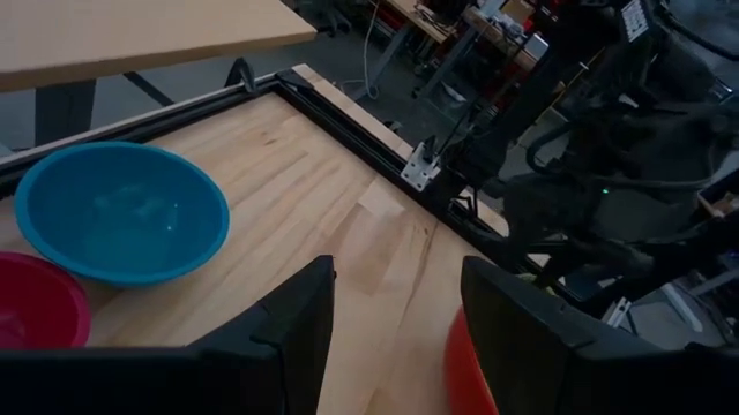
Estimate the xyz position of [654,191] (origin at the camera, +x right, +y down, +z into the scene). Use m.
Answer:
(0.241, -0.016, 0.317)

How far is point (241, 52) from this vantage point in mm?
701

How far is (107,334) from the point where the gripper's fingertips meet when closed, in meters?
0.309

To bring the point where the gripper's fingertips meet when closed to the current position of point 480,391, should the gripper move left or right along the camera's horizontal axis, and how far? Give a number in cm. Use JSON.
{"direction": "right", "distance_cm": 9.0}

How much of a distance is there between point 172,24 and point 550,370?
71.2 centimetres

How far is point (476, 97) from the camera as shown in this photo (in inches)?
136.83

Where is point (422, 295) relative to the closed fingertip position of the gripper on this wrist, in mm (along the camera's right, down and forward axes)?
(62, 105, 436)

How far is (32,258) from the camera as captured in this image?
0.863 ft

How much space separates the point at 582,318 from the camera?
0.069 metres

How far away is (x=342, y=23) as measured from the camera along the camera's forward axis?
11.928 ft

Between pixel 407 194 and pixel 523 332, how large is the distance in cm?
64.7

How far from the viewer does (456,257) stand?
2.178ft

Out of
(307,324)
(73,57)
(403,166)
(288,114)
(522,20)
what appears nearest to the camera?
(307,324)

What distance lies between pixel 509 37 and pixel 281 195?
8.485ft

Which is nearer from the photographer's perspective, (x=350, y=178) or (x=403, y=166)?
(x=350, y=178)

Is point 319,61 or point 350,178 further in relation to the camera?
point 319,61

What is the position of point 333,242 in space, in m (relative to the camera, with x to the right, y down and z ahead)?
(-0.054, 0.044, 0.519)

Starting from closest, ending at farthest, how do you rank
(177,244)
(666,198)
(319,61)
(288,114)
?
(666,198) < (177,244) < (288,114) < (319,61)

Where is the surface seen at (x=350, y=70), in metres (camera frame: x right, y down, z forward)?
(-0.190, -1.224, 3.257)

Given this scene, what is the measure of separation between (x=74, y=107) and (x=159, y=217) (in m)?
0.721

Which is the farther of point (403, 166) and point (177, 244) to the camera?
point (403, 166)

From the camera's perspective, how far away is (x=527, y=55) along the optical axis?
2552 millimetres

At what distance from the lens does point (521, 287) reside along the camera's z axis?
8.3 cm

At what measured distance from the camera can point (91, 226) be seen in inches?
13.25

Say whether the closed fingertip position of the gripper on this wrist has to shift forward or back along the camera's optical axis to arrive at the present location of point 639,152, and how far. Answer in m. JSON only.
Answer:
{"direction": "forward", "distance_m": 0.205}

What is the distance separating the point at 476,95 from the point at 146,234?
11.569 ft

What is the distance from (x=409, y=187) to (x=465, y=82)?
10.209 feet
